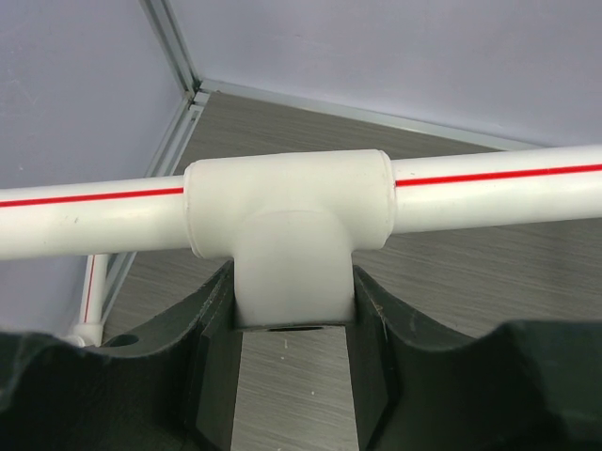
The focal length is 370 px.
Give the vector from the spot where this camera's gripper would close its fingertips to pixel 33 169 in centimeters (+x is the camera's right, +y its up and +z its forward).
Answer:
(-30.0, 8.4, 26.3)

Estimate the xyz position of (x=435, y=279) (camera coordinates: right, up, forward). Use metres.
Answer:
(0.181, -0.070, 0.497)

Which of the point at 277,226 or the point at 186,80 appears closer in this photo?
the point at 277,226

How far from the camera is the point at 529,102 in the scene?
53.0 centimetres

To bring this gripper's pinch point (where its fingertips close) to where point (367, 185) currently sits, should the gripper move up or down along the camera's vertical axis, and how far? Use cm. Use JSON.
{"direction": "up", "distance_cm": 3.0}

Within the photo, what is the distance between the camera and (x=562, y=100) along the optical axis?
1.673 feet

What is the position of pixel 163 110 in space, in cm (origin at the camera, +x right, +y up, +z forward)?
(-23.7, 20.0, 62.8)

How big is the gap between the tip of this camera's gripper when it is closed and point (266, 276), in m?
0.044

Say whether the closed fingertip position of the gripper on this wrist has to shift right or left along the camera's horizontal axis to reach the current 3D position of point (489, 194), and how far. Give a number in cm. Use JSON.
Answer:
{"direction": "right", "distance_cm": 5.8}

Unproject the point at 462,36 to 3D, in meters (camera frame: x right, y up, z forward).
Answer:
(0.204, 0.244, 0.466)

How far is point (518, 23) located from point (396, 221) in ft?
1.515

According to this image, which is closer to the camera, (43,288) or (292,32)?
(43,288)

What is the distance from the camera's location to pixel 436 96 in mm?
563

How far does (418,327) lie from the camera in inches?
3.27

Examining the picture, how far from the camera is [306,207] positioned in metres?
0.107

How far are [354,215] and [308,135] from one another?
0.507 metres

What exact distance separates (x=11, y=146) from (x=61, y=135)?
65 mm

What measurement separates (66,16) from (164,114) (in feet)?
0.772

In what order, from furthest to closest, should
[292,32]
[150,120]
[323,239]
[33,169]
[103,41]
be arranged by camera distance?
[150,120], [292,32], [103,41], [33,169], [323,239]

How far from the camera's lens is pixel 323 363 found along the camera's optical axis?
461mm

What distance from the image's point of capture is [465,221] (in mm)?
111

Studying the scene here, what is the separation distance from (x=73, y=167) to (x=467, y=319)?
1.786ft

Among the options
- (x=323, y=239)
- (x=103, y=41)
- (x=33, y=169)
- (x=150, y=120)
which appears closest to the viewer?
(x=323, y=239)

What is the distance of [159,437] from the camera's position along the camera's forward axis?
0.064 metres

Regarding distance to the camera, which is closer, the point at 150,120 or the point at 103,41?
the point at 103,41

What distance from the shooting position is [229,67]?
0.624 metres

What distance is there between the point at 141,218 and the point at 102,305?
0.442 metres
